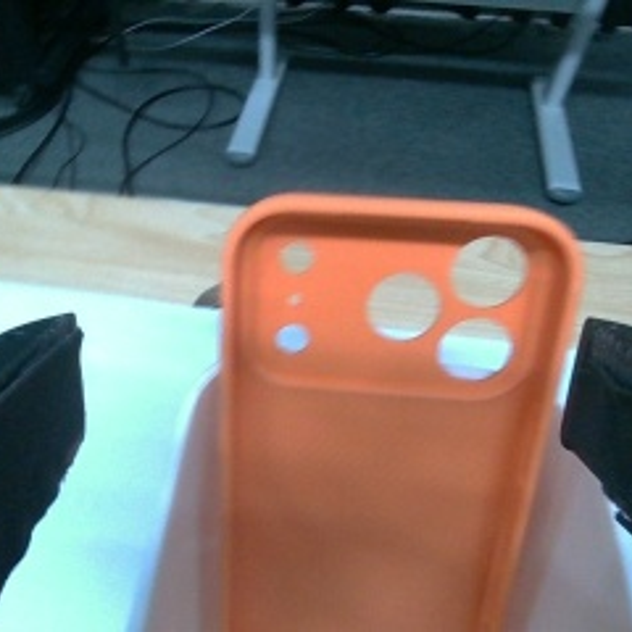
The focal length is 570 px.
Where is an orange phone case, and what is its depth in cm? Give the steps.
Position in the image: (398, 446)
Edges: (225, 413), (551, 413)
Span in the image = 551 - 225 = 326 px
Actual span: about 7.3 cm
Depth = focal length * actual span / span in the image = 570 * 7.3 / 326 = 12.8 cm
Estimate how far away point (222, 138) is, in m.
1.427
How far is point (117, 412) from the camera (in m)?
0.242
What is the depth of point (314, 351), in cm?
13.4
